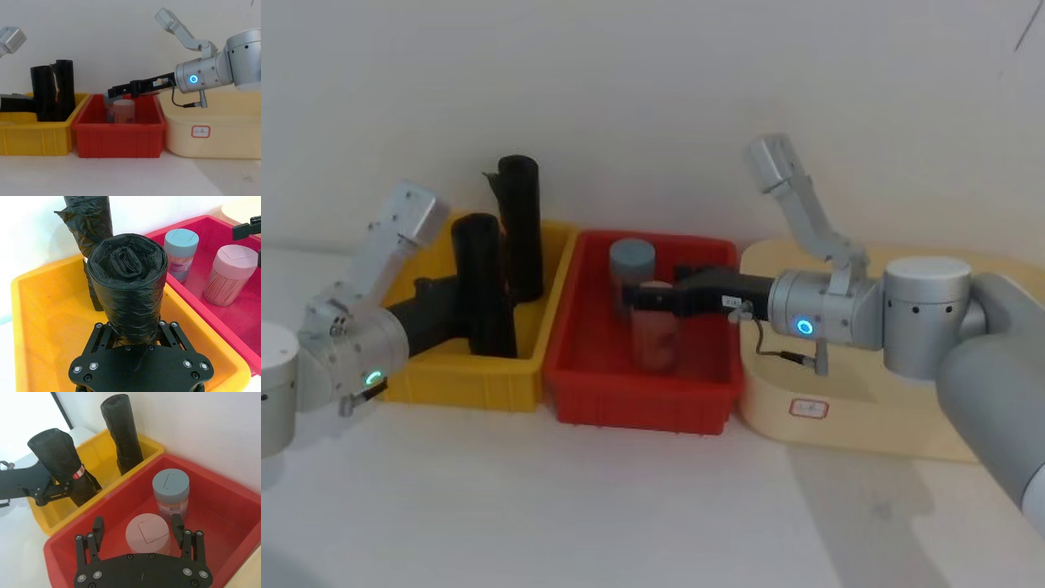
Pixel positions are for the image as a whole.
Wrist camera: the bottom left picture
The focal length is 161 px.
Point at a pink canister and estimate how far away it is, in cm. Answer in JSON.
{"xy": [147, 535], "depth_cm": 17.7}
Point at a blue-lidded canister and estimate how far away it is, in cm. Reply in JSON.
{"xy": [171, 491], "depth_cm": 20.7}
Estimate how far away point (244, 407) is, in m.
0.16
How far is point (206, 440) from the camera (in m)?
0.22
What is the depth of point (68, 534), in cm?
22.6
